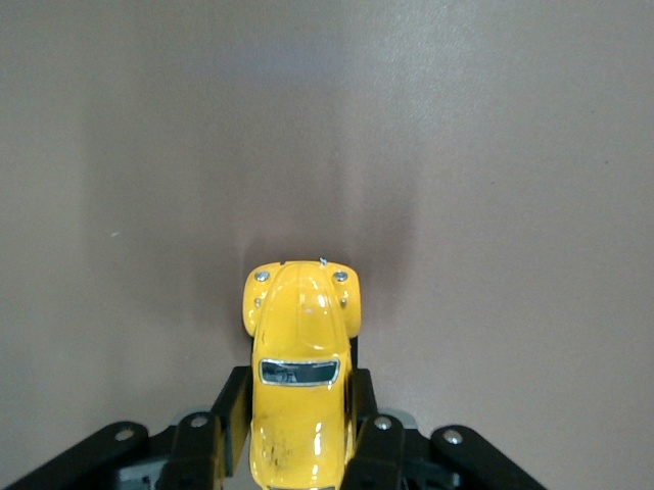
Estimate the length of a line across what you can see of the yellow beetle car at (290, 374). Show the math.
Actual size ≈ 3.6 cm
Edge pixels: (253, 374), (348, 374)
Apparent size = 348 − 253 = 95 px
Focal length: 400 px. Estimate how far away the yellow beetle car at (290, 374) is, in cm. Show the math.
Distance from the camera = focal length × actual size ÷ apparent size = 400 × 3.6 ÷ 95 = 15.2 cm
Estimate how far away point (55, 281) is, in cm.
17.4
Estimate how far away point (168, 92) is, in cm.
16.4
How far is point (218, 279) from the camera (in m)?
0.173
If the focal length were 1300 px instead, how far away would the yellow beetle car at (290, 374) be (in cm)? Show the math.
Distance from the camera = focal length × actual size ÷ apparent size = 1300 × 3.6 ÷ 95 = 49.3 cm
